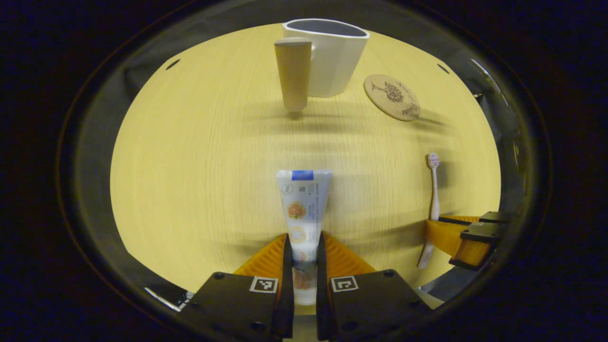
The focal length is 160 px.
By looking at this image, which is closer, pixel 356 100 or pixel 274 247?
pixel 274 247

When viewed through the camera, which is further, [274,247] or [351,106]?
[351,106]

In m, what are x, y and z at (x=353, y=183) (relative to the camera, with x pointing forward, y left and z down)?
(0.140, -0.048, 0.012)

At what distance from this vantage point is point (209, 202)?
133 millimetres

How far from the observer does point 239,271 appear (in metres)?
0.072

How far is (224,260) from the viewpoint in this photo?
0.405ft

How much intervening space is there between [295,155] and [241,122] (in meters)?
0.075

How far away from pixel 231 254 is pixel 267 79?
24.1cm

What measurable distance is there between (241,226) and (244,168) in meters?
0.065

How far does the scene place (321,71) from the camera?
107mm

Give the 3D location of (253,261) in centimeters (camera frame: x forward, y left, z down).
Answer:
(8.6, 3.6, 7.3)

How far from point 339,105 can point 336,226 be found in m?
0.147

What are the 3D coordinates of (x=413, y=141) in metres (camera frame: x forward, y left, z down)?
(0.148, -0.136, -0.044)

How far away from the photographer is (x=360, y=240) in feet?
0.430

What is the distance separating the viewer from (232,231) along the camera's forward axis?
0.425 feet

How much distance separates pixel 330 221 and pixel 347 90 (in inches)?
6.82

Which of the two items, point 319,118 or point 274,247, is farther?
point 319,118

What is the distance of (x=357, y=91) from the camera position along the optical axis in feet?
0.514

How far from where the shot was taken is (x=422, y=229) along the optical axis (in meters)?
0.131

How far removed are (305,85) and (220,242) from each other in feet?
0.601

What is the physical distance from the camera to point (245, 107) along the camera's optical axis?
0.150 metres
